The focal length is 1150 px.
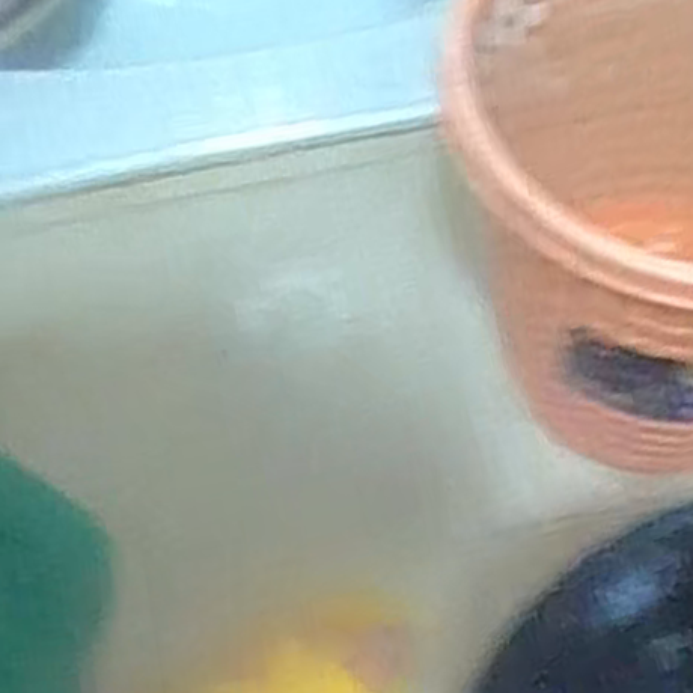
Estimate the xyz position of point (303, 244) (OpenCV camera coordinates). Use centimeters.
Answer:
(-3.1, -7.4, 85.3)

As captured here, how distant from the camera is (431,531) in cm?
67.8

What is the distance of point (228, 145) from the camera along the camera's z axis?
34.46 inches

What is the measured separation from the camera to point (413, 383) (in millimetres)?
736

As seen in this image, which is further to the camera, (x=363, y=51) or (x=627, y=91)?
(x=363, y=51)

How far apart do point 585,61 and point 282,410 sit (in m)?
0.282

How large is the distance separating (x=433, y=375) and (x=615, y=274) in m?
0.270

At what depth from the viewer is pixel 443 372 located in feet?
2.398

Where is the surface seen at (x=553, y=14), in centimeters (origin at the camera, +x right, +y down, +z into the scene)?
(11.2, -17.7, 62.3)

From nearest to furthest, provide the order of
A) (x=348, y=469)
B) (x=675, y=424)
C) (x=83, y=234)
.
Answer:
(x=675, y=424) → (x=348, y=469) → (x=83, y=234)

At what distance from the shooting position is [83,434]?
752 millimetres

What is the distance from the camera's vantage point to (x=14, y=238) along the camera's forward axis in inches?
33.90

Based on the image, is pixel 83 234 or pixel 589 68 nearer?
pixel 589 68

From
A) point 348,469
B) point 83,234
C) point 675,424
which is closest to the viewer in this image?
point 675,424

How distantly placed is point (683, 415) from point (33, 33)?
631 mm

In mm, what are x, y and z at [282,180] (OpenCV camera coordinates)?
(-47, -123, 872)

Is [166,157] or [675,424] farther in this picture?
[166,157]

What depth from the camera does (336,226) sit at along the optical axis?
0.857m

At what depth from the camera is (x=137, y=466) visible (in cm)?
72.9

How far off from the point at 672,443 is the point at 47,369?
424 mm

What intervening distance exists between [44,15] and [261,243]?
281 mm

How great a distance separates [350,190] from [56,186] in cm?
21.6

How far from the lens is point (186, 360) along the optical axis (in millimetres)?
789
